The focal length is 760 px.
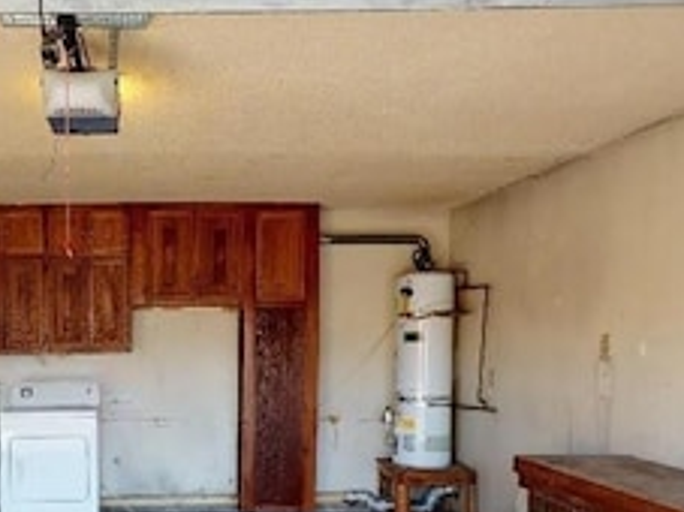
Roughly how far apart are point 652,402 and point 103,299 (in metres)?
3.30

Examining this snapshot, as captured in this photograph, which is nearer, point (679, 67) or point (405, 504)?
point (679, 67)

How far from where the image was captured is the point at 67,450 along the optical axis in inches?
174

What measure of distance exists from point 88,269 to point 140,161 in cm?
151

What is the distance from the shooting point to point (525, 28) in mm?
2567

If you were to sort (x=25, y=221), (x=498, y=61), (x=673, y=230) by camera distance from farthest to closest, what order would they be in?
(x=25, y=221) → (x=673, y=230) → (x=498, y=61)

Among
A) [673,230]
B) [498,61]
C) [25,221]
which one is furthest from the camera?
[25,221]

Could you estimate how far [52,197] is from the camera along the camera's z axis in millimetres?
4867

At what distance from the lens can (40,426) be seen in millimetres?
4409

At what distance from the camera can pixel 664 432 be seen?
3.62m

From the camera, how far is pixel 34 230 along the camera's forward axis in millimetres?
5021

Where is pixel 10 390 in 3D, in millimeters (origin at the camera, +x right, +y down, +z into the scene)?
(-2395, 952, 5056)

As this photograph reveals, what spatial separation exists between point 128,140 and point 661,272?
94.1 inches

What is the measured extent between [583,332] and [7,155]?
305 centimetres

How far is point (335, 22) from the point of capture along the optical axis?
2396 millimetres

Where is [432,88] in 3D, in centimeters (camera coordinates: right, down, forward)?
(27, -58, 307)

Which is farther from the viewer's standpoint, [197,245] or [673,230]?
[197,245]

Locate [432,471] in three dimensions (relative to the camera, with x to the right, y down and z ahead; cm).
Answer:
(55, 146, 526)

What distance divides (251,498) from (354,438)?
3.13 ft

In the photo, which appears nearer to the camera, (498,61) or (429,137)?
(498,61)

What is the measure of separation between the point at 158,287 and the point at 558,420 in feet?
8.54

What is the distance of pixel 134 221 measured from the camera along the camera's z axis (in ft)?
17.1

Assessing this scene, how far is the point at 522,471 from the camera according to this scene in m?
3.55
